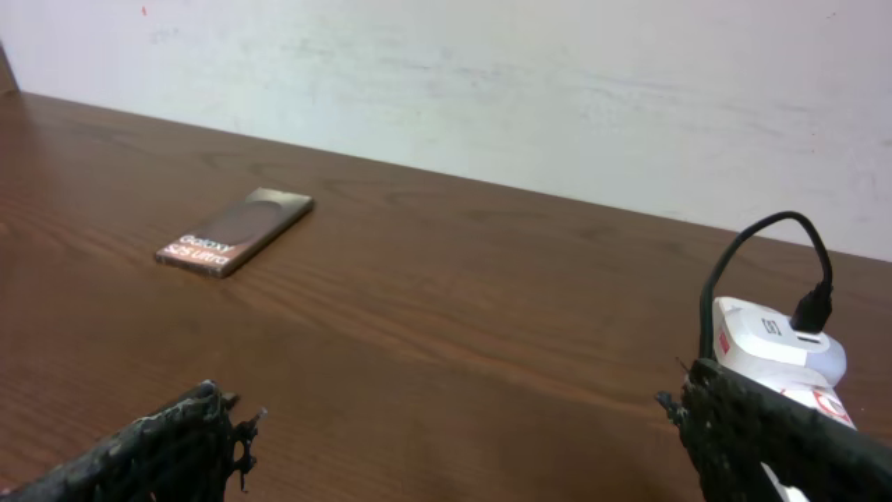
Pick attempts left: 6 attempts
What is the fingertip distance to the point at 774,342? I need it in cm.
29.8 centimeters

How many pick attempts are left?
There are 6 attempts left.

Ignoring left-right and up-down, how far ahead of the fingers along the gripper's pointing direction is the black plug at 813,310? I need it in cm.
17.9 centimeters

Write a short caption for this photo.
A robot gripper reaches over a brown wooden tabletop with a flat box and a plugged-in white adapter on it.

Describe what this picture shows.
A brown wood-grain surface against a pale wall holds a thin box labelled Galaxy S25 Ultra on the left and a white adapter with a black cable on the right, with two dark, ragged gripper fingers in the foreground.

